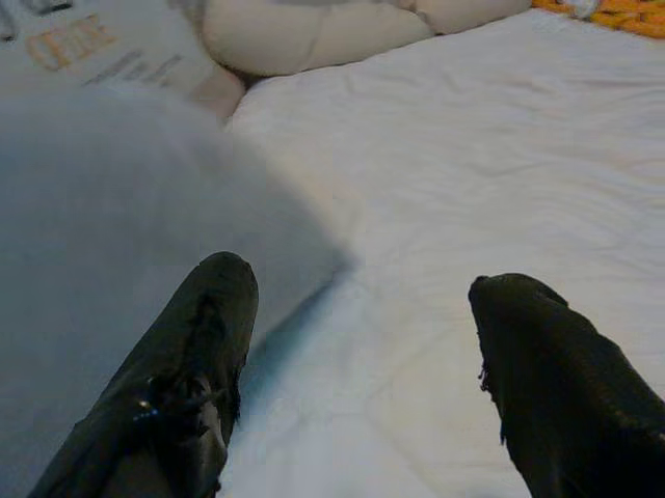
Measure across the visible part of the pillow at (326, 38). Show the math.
Actual size ≈ 44.6 cm
Edge pixels: (203, 36), (413, 41)
Size in pixels = √((413 − 203)² + (41 − 36)²) = 210 px
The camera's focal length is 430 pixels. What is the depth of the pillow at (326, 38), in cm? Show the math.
Depth = focal length × actual size ÷ size in pixels = 430 × 44.6 ÷ 210 = 91.3 cm
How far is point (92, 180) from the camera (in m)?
0.222
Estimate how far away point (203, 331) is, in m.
0.068
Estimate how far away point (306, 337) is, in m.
0.309
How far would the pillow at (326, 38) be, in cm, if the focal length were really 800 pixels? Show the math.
Depth = focal length × actual size ÷ size in pixels = 800 × 44.6 ÷ 210 = 169.9 cm
